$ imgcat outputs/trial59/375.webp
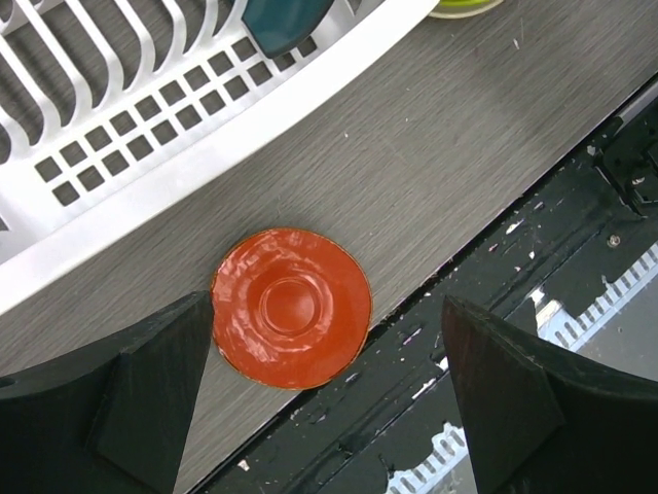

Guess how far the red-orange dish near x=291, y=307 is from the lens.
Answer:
32.9 centimeters
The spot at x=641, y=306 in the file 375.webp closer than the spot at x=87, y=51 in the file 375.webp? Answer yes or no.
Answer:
No
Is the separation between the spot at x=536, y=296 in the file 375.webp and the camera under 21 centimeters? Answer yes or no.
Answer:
No
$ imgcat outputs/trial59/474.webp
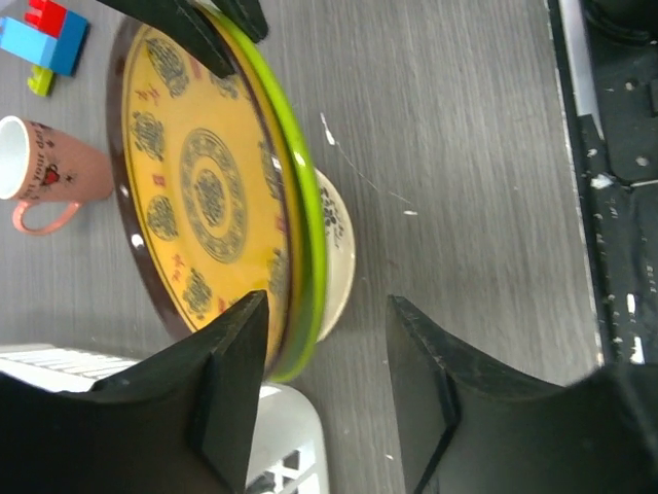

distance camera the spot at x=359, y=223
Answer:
30.7 centimeters
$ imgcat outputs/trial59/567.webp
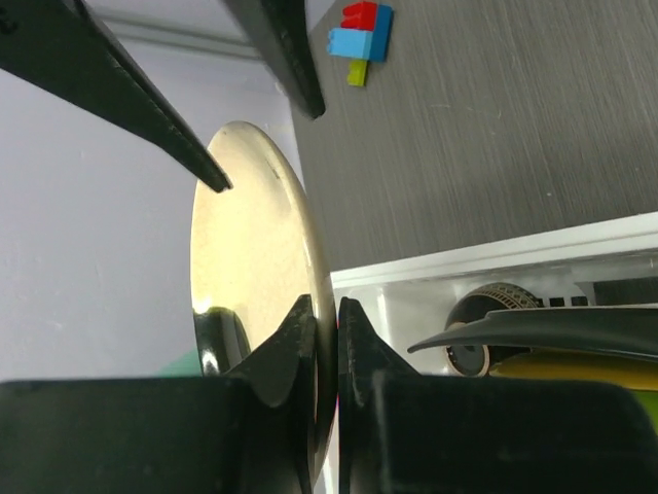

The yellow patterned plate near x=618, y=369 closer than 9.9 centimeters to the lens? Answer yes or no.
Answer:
No
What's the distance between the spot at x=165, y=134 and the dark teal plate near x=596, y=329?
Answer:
20.2 centimeters
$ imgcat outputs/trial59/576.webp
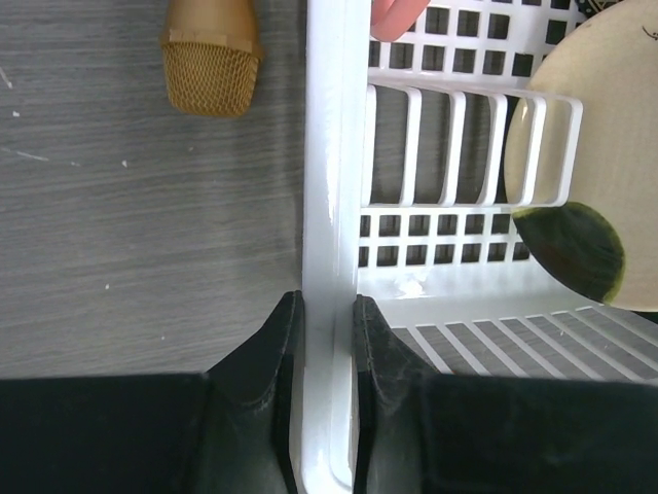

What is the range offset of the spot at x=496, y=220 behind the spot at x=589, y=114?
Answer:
5.6 centimeters
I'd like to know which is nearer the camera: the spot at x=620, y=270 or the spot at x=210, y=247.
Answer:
The spot at x=620, y=270
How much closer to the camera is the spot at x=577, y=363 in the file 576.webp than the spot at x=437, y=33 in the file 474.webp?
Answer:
4.6 centimeters
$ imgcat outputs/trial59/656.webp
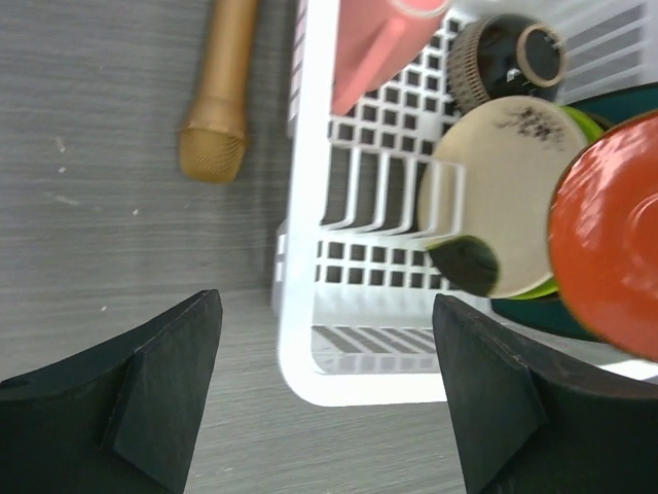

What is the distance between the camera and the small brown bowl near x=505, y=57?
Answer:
36.7 centimeters
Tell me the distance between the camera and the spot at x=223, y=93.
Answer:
31.4 centimeters
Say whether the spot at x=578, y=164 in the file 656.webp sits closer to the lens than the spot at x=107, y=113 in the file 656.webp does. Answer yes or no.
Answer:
Yes
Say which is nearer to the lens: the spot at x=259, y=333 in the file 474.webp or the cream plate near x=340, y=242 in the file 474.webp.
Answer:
The spot at x=259, y=333 in the file 474.webp
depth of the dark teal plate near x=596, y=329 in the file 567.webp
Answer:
20.5 centimeters
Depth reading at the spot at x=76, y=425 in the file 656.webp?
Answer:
6.7 centimeters
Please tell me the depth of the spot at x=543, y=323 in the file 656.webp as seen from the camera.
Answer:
35.7 centimeters
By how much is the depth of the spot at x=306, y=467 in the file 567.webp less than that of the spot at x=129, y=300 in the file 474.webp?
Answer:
32.3 centimeters
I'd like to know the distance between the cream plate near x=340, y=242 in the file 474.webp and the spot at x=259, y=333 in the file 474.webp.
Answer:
17.3 centimeters
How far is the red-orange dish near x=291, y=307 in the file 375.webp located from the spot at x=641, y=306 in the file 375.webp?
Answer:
30.4 centimeters
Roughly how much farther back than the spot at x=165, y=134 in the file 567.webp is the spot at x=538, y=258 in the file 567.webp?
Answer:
13.1 centimeters
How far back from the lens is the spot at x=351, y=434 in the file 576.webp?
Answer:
14.6 centimeters
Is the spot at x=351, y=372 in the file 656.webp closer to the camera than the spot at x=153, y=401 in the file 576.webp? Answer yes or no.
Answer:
No
